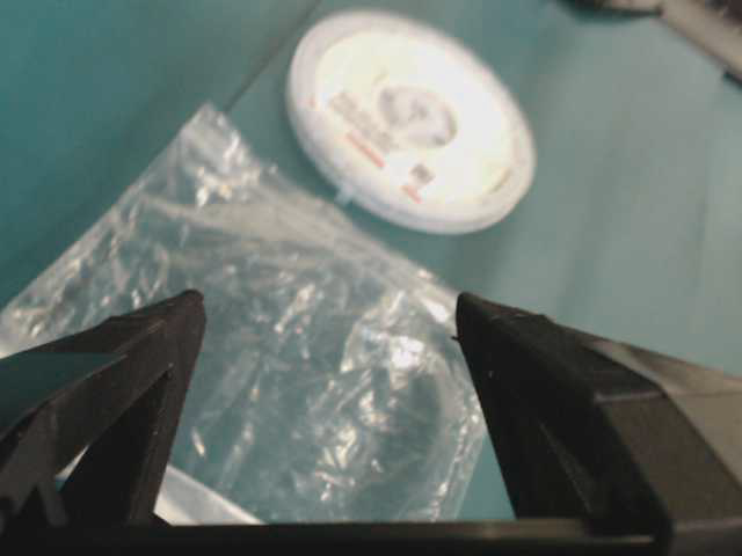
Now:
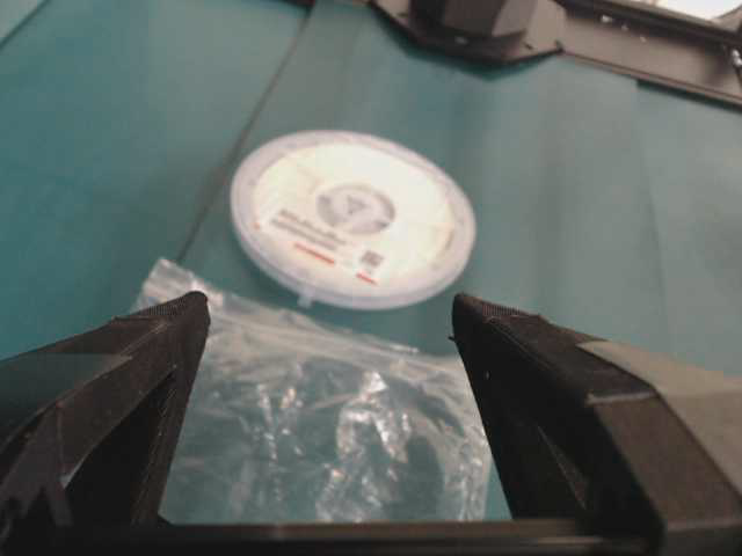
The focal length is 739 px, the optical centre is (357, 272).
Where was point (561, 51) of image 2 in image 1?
[659, 15]
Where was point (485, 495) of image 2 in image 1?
[479, 449]
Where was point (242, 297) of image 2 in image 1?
[281, 173]
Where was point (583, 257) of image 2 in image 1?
[628, 237]
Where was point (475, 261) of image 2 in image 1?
[523, 208]
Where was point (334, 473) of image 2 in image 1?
[334, 385]
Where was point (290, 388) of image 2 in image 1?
[310, 285]
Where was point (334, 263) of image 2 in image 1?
[382, 167]
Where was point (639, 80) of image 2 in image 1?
[726, 71]
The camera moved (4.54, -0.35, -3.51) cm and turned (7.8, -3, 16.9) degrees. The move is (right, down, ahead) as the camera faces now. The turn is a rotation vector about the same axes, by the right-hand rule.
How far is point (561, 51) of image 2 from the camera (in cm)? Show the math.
Same point in image 1: (659, 15)
Lens distortion: small
Corrected for the turn = (659, 15) rotated by (-7.8, 3, -16.9) degrees = (618, 39)
Shift in x = 618 - 561 = 57 px
Pixels from centre = 618 - 357 = 261 px
Depth = (focal length * move right - pixels from centre * move ahead) / shift = (739 * 4.54 - 261 * (-3.51)) / 57 = (3355.06 - (-916.11)) / 57 = 4271.17 / 57 = 74.9 cm
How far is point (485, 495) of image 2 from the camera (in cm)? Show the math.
Same point in image 1: (479, 449)
Lens distortion: small
Corrected for the turn = (479, 449) rotated by (-7.8, 3, -16.9) degrees = (588, 509)
Shift in x = 588 - 485 = 103 px
Pixels from centre = 588 - 357 = 231 px
Depth = (focal length * move right - pixels from centre * move ahead) / shift = (739 * 4.54 - 231 * (-3.51)) / 103 = (3355.06 - (-810.81)) / 103 = 4165.87 / 103 = 40.4 cm
